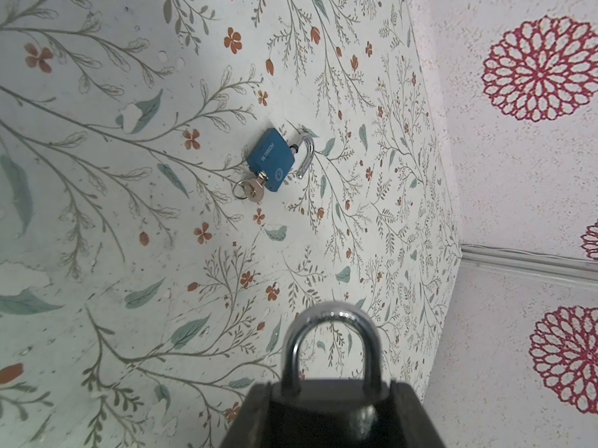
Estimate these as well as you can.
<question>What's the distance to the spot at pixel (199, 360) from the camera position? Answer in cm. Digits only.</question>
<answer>26.8</answer>
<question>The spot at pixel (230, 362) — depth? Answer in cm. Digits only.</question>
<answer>29.1</answer>
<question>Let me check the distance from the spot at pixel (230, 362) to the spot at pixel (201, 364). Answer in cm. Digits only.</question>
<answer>2.8</answer>
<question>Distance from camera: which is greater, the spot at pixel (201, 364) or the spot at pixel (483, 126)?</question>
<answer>spot at pixel (483, 126)</answer>
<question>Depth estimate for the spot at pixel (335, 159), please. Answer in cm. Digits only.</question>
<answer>37.3</answer>
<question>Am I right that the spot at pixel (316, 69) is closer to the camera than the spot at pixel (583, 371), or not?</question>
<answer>Yes</answer>
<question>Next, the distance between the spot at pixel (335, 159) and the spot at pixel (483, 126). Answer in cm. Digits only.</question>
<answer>41.1</answer>
